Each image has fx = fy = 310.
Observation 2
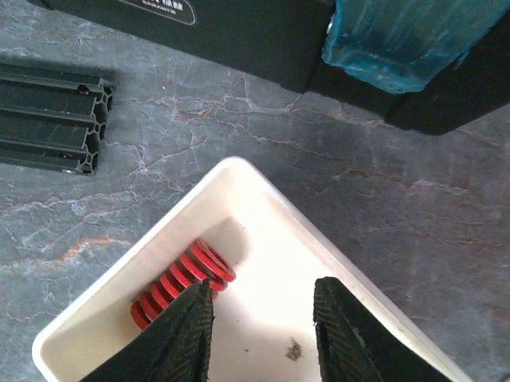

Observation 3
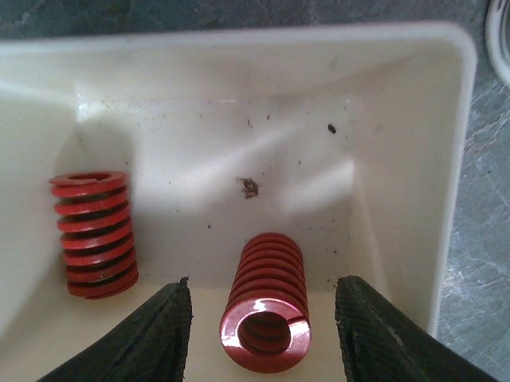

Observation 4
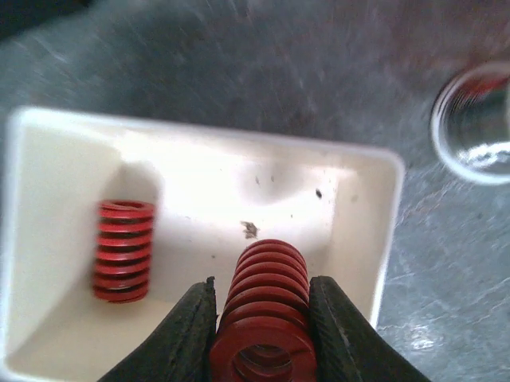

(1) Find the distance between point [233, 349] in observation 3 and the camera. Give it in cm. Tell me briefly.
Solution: Estimated at 10cm.
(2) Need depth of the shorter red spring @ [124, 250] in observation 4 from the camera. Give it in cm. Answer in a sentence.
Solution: Its depth is about 16cm.
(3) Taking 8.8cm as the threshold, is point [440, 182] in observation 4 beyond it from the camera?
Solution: yes
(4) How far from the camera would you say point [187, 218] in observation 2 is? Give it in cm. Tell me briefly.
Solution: 14cm from the camera.
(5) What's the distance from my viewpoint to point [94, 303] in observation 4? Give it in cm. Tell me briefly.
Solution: 17cm from the camera.
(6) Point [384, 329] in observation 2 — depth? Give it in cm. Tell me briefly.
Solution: 6cm from the camera.
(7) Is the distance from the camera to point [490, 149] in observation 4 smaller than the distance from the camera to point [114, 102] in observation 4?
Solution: yes
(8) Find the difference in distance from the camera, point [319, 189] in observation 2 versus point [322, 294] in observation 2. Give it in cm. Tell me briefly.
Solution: Roughly 12cm.
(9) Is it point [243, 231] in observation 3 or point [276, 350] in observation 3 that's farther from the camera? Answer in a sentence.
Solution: That would be point [243, 231] in observation 3.
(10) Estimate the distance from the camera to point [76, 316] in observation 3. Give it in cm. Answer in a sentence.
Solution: It's about 14cm away.
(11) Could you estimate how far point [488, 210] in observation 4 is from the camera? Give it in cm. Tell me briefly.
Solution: Approximately 17cm.
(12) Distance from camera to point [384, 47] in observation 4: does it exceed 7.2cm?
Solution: yes
